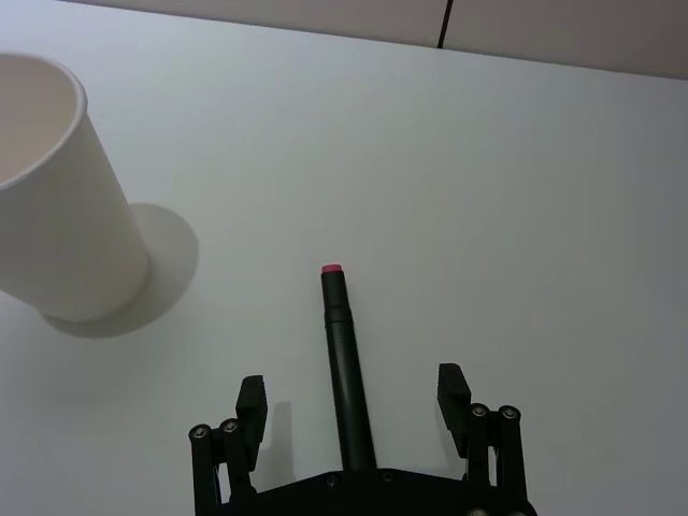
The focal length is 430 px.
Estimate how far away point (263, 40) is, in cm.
39.0
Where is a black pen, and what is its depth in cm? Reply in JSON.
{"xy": [357, 448], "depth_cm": 19.3}
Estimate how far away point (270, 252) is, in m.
0.270
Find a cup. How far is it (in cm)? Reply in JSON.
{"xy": [72, 252], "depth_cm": 18.6}
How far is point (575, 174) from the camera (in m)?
0.310
